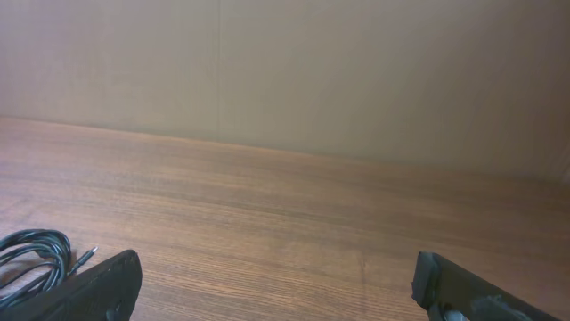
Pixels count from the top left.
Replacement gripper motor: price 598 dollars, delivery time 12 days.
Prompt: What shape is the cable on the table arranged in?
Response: It is wound into a rounded, looped bundle.

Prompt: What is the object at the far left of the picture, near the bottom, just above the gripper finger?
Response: A coiled cable

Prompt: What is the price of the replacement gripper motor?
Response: 598 dollars

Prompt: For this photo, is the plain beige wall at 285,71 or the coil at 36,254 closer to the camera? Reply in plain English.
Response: Of the plain beige wall at 285,71 and the coil at 36,254, the lower depth value goes to the coil.

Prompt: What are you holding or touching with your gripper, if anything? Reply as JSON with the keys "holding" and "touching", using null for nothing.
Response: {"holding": null, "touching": null}

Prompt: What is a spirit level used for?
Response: A spirit level is used to check whether a surface is perfectly horizontal or vertical.

